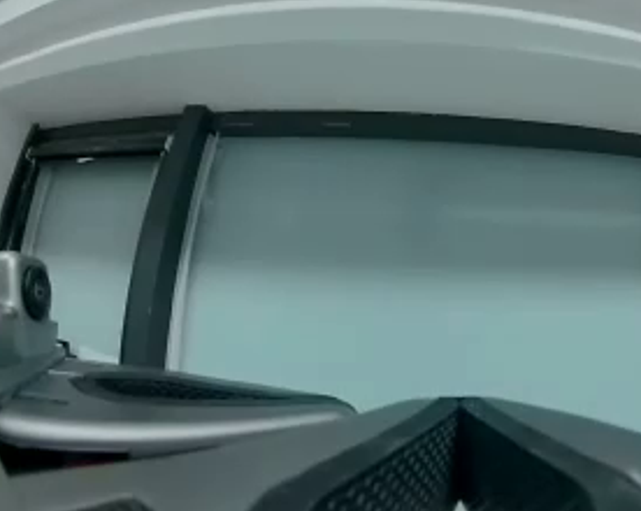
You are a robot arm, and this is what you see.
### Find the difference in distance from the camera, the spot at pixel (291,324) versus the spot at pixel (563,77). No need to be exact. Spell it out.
Three hundred twenty-six millimetres

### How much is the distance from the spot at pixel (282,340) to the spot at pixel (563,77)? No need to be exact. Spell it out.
Nine hundred seventy-one millimetres

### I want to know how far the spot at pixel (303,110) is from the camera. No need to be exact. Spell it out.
One thousand twenty-five millimetres

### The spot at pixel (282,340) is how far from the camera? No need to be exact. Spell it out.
Nine hundred fifty-five millimetres

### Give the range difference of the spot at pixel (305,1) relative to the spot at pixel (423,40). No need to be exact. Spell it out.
One hundred thirty-nine millimetres

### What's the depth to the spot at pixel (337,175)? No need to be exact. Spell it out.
One thousand ten millimetres

